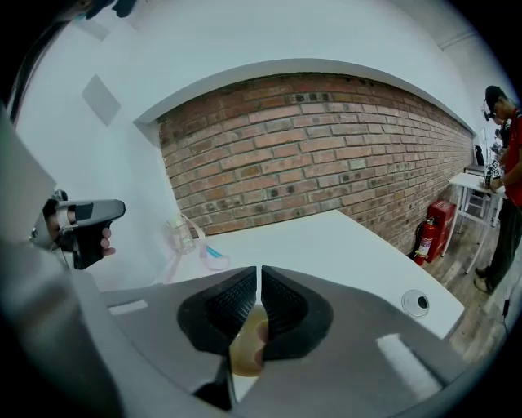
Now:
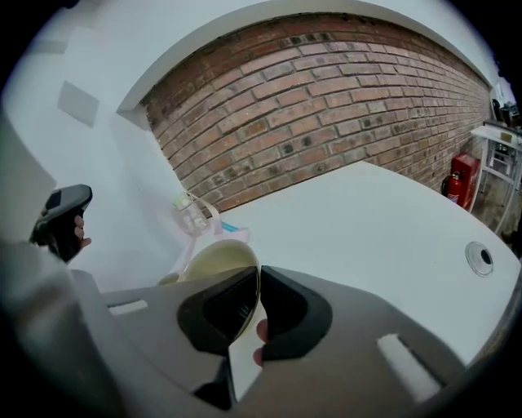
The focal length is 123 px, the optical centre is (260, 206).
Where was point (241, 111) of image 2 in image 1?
[241, 155]
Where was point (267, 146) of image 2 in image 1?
[258, 188]
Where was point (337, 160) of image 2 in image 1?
[314, 207]
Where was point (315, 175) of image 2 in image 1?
[294, 218]
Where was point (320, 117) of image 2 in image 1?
[305, 170]
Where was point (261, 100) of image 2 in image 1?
[259, 148]
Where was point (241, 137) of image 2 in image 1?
[237, 176]
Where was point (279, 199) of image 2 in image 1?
[260, 234]
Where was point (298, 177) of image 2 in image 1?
[279, 217]
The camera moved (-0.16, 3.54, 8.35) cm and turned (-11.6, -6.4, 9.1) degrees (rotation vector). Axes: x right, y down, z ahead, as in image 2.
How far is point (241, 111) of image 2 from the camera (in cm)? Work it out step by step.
Same point in image 1: (241, 155)
Lens distortion: too large to triangulate
Depth ≈ 38.7 cm
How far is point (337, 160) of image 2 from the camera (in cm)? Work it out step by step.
Same point in image 1: (314, 207)
Lens distortion: too large to triangulate
Depth ≈ 44.2 cm
